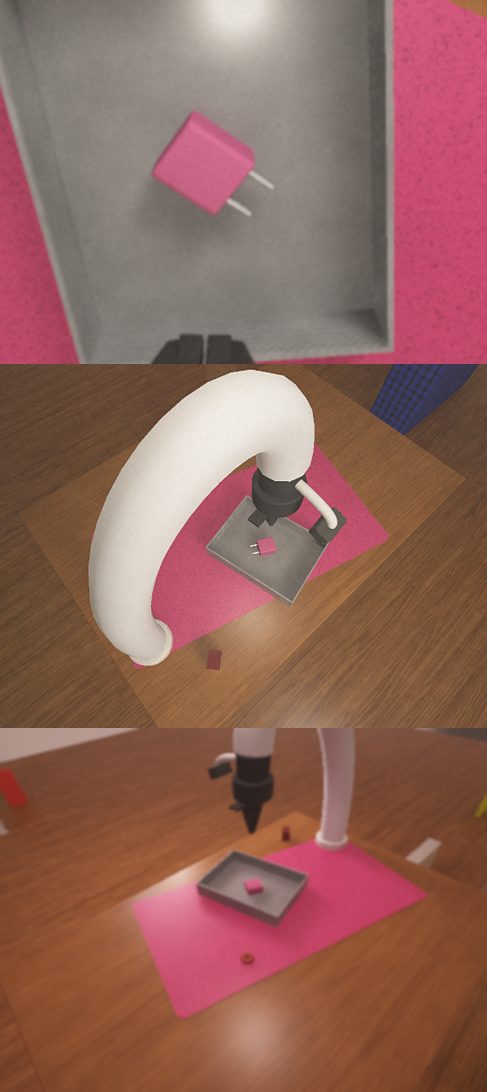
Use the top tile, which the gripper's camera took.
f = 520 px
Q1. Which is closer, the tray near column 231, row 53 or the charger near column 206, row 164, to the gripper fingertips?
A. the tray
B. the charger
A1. B

